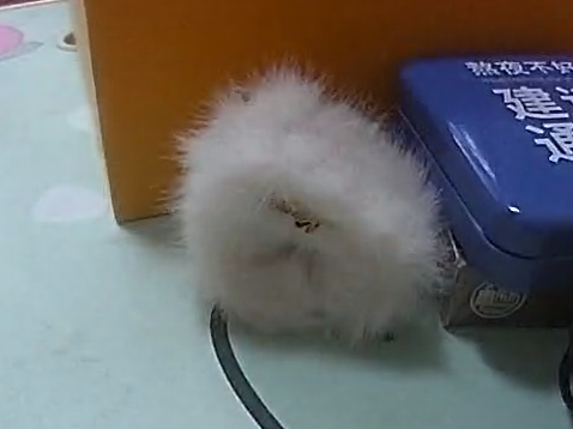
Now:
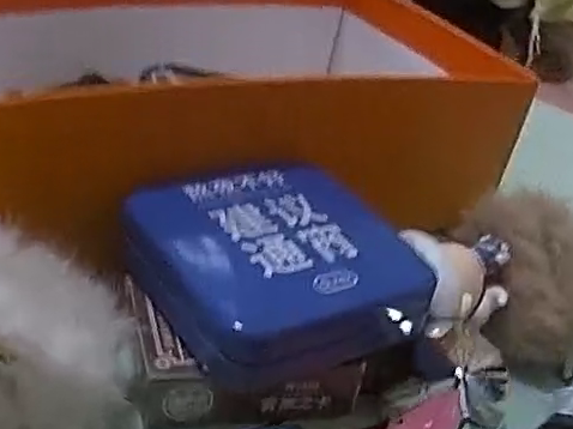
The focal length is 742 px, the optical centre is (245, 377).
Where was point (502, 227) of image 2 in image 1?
out of view
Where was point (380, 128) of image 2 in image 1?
out of view
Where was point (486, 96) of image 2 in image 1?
out of view
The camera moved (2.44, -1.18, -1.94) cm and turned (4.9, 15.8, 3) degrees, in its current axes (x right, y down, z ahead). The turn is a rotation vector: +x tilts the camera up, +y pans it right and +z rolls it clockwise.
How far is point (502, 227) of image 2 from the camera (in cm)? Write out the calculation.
Same point in image 1: out of view, so can't triangulate
Depth by eye ≈ 21.2 cm
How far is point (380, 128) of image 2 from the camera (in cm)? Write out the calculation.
Same point in image 1: out of view, so can't triangulate
Depth by eye ≈ 22.1 cm
